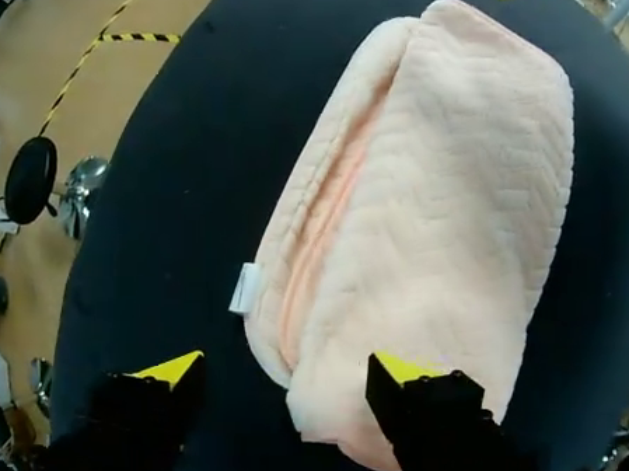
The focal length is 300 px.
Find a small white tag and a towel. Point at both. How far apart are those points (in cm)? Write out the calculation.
Small white tag: pixel (247, 286), depth: about 17.3 cm
Towel: pixel (408, 244), depth: about 16.0 cm
Difference in the image plane: about 9.6 cm
Depth difference = 17.3 - 16.0 = 1.3 cm
Distance = sqrt(difference in the image plane^2 + depth difference^2) = sqrt(9.6^2 + 1.3^2) = 9.7 cm
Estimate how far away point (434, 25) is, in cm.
16.7
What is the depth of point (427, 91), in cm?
16.8
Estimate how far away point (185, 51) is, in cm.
20.9
